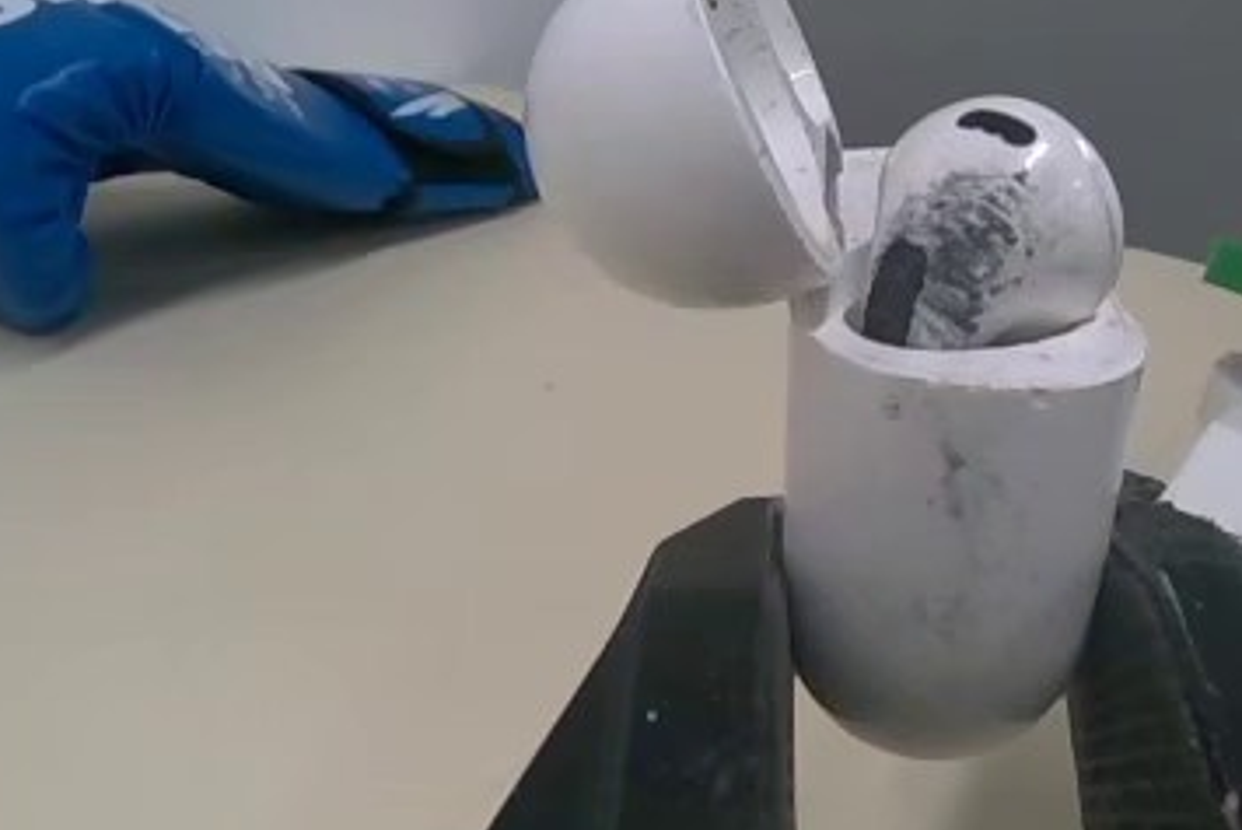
Q: If this photo were flipped horizontally, left to right, would the lid be on the left or right side of the earbud at pixel 998,246?
A: right
Q: Suppose an object were set at the exact midpoint of the earbud at pixel 998,246 and the lid. Would it show up left of the earbud at pixel 998,246 in the image?
A: yes
